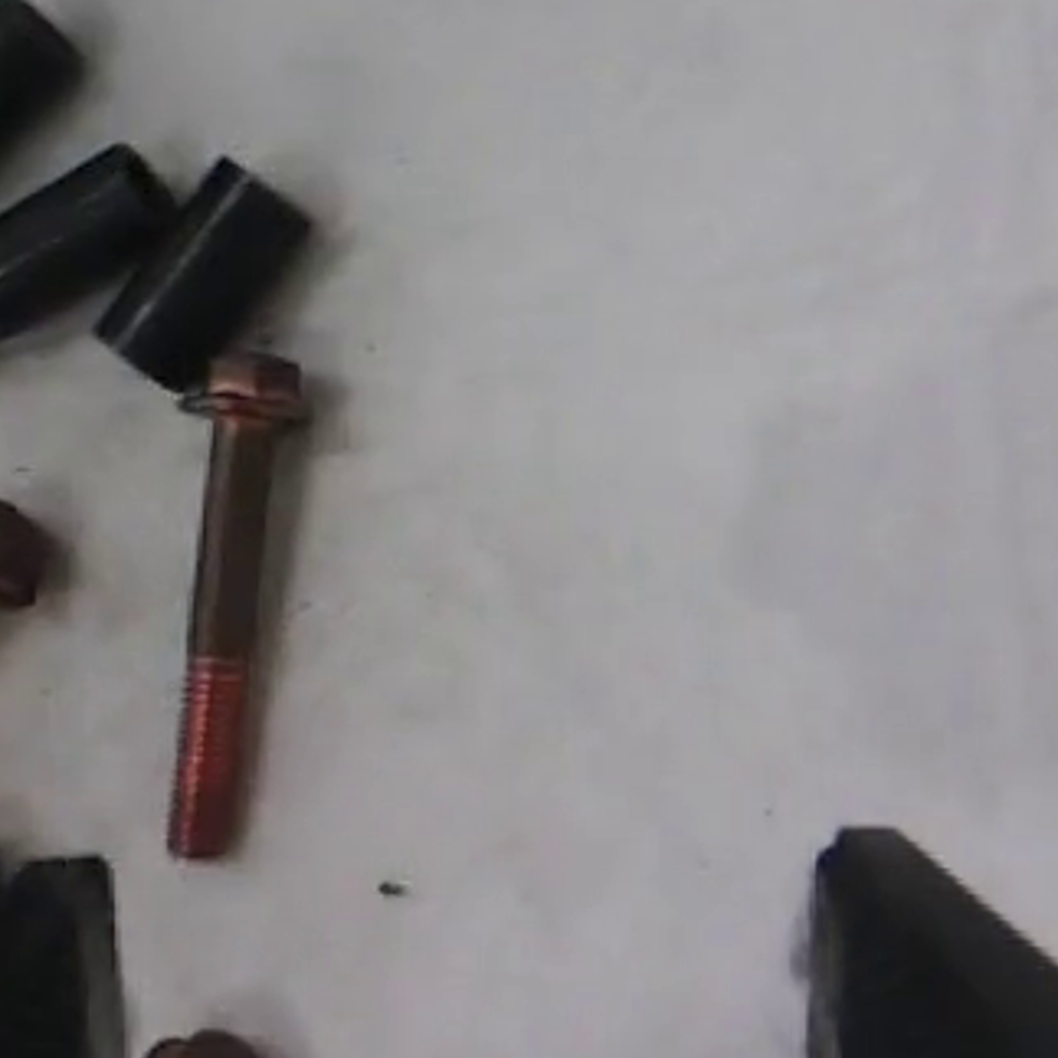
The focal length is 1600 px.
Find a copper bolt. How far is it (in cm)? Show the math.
Location: (250, 397)
Edges: (228, 851), (247, 353)
Span in the image = sqrt((247 - 228)^2 + (851 - 353)^2) = 498 px
True span ≈ 7.5 cm
Distance = focal length * true span / span in the image = 1600 * 7.5 / 498 = 24.1 cm
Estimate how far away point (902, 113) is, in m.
0.23
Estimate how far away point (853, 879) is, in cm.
10.9
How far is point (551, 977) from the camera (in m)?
0.22
